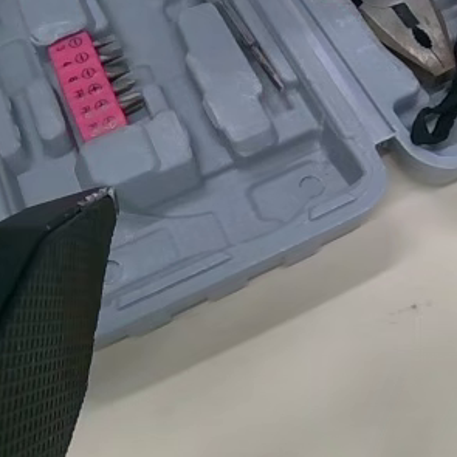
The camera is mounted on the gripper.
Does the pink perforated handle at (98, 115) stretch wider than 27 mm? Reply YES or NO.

NO.

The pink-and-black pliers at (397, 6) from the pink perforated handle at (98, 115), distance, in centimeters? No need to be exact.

12

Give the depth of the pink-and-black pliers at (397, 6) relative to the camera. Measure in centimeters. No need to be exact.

23

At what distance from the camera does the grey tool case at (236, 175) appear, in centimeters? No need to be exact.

20

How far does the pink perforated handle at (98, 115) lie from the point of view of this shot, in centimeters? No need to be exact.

21

